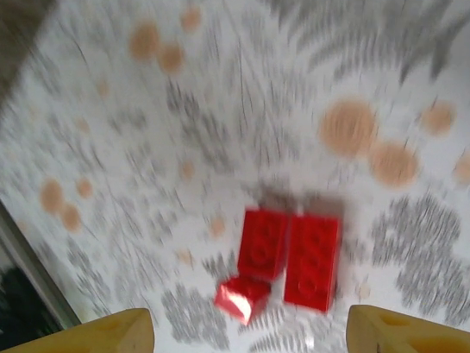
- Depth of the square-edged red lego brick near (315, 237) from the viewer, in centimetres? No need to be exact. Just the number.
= 23
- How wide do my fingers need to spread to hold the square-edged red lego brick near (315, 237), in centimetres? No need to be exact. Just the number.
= 3
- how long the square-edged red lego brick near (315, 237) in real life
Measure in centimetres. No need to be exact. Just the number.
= 6
